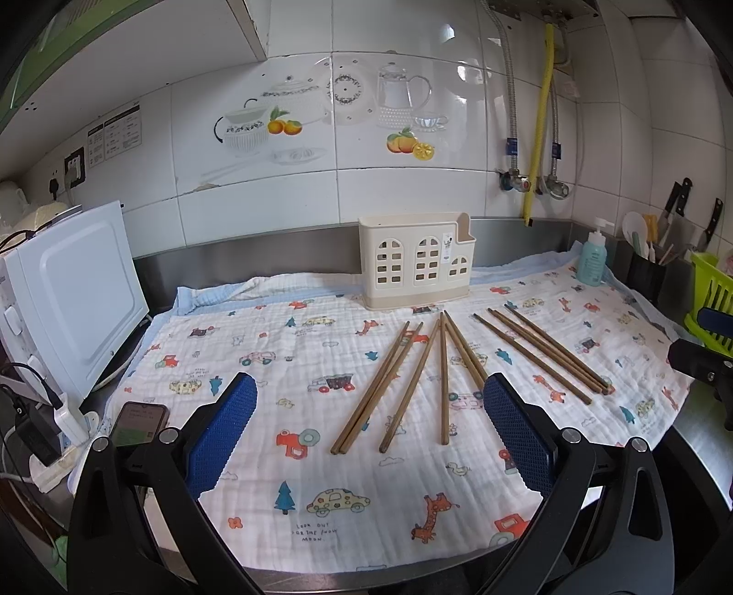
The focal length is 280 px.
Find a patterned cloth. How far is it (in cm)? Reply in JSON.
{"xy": [321, 481], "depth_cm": 20.4}
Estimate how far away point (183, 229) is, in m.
0.476
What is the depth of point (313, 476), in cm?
20.7
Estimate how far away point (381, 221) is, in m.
0.446
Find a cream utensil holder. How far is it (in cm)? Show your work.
Pixel: (415, 261)
Opposite edges: (416, 214), (421, 304)
Apparent span = sqrt((421 - 416)^2 + (304 - 214)^2) = 90 px
Actual span ≈ 15.1 cm
Depth = focal length * actual span / apparent span = 280 * 15.1 / 90 = 47.0 cm
